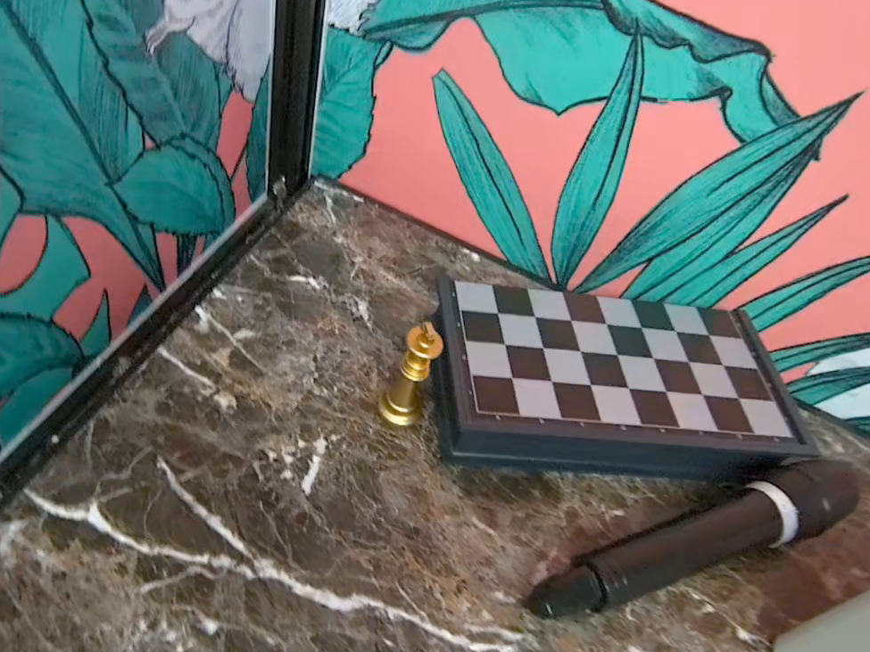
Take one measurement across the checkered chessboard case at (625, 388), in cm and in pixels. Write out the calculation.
Actual span: about 12.8 cm
Endpoints: (619, 473), (633, 300)
Span in the image = sqrt((633 - 619)^2 + (473 - 300)^2) = 174 px
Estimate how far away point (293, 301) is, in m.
0.451
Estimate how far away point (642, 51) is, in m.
0.411
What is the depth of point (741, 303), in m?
0.484
